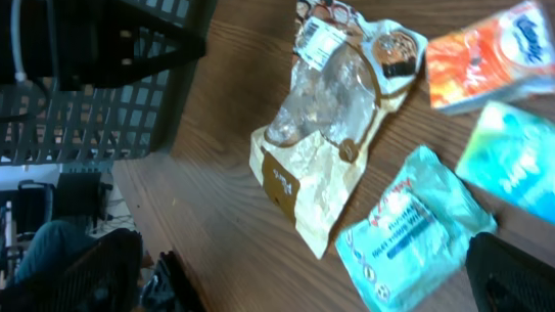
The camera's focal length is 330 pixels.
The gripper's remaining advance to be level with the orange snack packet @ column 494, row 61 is 13 centimeters.
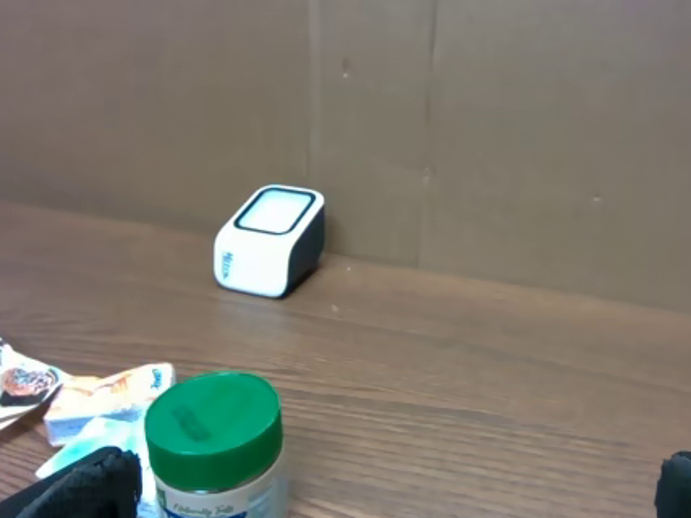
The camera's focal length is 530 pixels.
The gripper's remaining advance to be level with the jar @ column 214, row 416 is 14 centimeters.
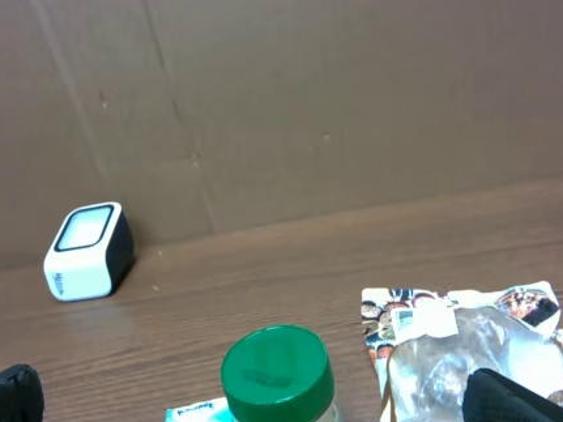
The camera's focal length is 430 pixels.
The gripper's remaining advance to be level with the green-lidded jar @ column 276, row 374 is 11 centimeters.
